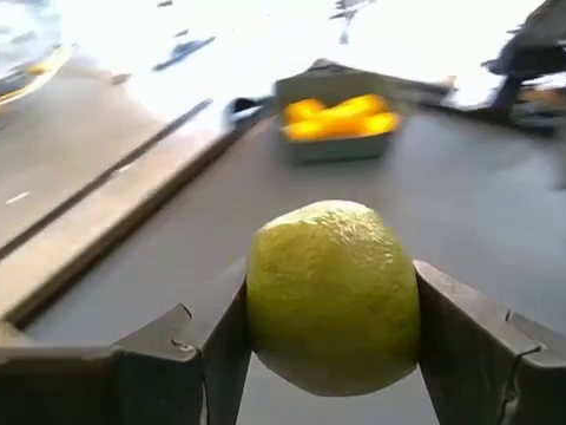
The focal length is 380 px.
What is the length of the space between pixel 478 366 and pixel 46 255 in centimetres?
203.4

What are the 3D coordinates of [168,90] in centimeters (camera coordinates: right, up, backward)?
(-85.3, 91.0, -287.2)

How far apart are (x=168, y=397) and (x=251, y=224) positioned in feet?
1.505

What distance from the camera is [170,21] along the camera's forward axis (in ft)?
11.787

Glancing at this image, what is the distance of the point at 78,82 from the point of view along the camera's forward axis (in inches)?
119.00

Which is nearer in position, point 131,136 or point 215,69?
point 131,136

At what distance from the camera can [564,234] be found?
1.537 feet

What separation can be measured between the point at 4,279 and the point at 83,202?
0.523 m

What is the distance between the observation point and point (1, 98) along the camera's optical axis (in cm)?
288.2

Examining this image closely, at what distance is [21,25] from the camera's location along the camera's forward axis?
3.196 m

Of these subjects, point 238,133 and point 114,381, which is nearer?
point 114,381

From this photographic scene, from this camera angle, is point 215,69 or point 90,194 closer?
point 90,194

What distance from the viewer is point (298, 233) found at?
0.089 metres

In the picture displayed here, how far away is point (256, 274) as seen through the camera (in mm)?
91

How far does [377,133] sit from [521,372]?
21.06 inches

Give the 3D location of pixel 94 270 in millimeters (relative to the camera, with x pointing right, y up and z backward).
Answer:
(-231, -72, -472)

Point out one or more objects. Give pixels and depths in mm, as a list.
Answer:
- fruit (335, 296): 82 mm
- blue-grey basket (339, 145): 563 mm

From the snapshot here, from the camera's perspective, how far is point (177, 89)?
2.881 metres
